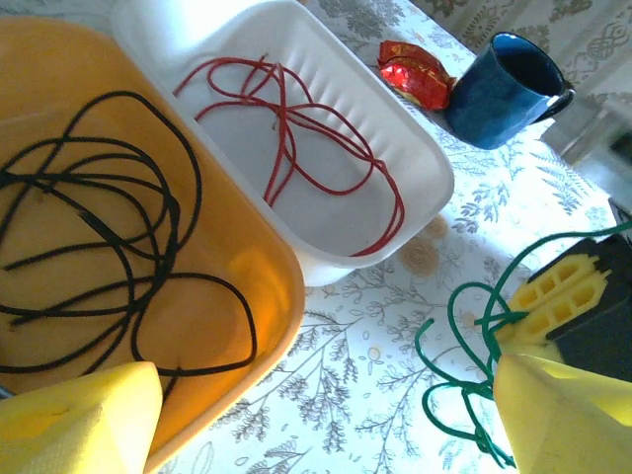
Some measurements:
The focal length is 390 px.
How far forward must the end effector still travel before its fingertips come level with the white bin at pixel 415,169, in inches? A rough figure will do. Approximately 9 in
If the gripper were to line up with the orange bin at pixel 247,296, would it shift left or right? Left
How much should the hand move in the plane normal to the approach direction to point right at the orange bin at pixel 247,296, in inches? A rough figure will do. Left 2 in, then down 3 in
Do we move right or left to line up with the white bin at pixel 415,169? Right
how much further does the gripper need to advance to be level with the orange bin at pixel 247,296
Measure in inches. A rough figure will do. Approximately 5 in
